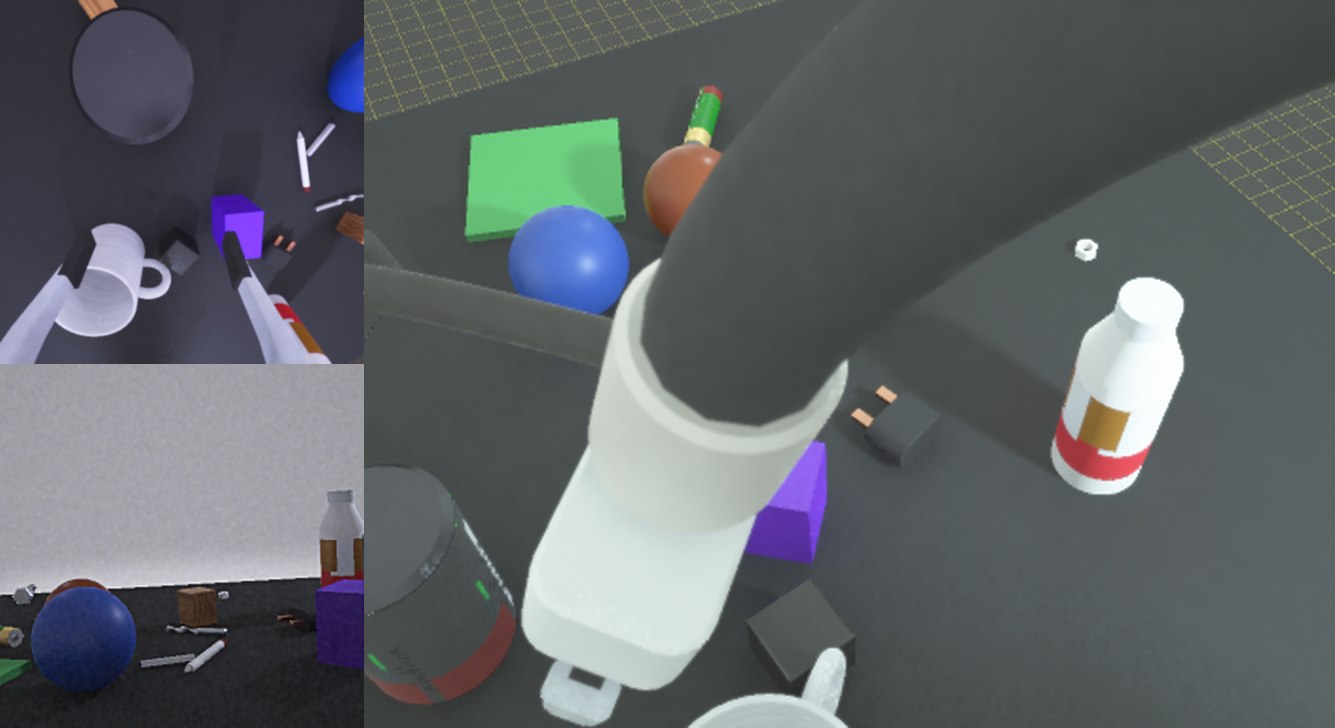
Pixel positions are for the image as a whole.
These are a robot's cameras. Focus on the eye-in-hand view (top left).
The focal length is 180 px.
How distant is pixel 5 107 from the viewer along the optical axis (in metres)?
0.188

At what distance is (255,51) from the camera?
0.669ft

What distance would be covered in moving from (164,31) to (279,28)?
0.580ft

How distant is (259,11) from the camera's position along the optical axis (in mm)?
194

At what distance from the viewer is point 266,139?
23.2cm

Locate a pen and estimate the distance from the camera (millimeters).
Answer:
(303, 162), 239 millimeters

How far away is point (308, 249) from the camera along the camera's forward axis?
285 millimetres

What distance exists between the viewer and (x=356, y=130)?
0.242 meters

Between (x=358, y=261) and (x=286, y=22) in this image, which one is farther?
(x=358, y=261)

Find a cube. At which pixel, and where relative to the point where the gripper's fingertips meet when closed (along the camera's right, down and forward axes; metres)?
[178,250], offset (0.014, 0.039, 0.073)

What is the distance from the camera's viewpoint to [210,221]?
0.254 metres

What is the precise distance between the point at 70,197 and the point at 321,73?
0.343m

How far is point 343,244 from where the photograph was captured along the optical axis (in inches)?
11.38

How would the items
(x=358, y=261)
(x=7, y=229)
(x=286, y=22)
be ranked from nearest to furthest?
1. (x=286, y=22)
2. (x=7, y=229)
3. (x=358, y=261)

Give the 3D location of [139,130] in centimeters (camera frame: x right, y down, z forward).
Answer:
(-2.7, -3.2, 10.8)

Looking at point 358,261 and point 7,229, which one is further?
point 358,261

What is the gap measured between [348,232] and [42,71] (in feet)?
1.429

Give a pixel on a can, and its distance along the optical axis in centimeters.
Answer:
(131,75), 10.0 centimeters

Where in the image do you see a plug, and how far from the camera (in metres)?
[277,253], 0.255 metres

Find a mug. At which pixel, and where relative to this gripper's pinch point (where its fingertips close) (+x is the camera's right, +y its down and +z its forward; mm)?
(107,292), offset (-83, 104, 89)

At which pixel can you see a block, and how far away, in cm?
(239, 221), 19.5 cm

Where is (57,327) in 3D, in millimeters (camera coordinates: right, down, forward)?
(-209, 242, 277)

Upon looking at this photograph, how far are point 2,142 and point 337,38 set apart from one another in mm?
406
